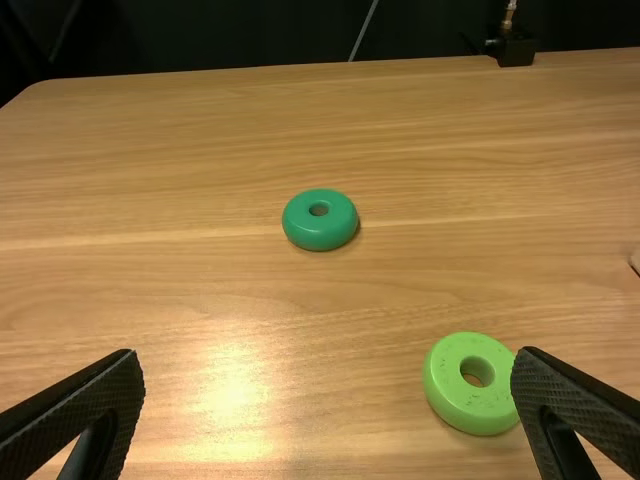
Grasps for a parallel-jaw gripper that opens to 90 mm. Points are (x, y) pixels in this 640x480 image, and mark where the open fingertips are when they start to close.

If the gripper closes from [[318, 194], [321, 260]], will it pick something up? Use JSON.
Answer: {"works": true}

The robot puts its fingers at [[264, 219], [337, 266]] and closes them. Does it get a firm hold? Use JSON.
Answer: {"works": false, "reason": "slips"}

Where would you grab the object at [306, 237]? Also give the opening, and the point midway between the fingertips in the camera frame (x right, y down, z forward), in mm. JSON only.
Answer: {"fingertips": [[270, 227], [370, 221]], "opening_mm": 78, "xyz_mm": [-2, -10, 306]}

